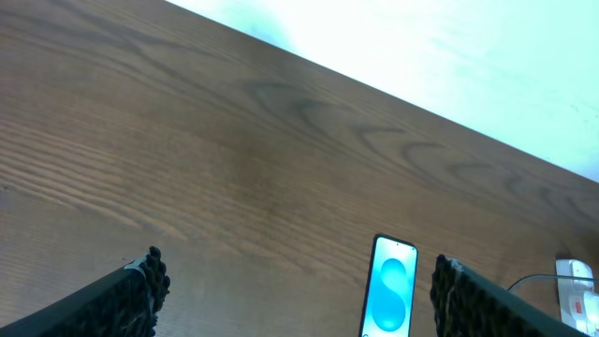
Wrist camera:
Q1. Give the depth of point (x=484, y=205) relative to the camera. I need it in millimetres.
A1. approximately 566 millimetres

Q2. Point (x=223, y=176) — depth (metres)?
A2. approximately 0.44 metres

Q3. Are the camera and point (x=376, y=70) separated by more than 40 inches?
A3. no

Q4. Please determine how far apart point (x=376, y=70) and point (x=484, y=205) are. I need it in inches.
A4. approximately 13 inches

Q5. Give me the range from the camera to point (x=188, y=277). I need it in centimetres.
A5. approximately 38 centimetres

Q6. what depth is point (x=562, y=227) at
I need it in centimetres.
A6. approximately 61 centimetres

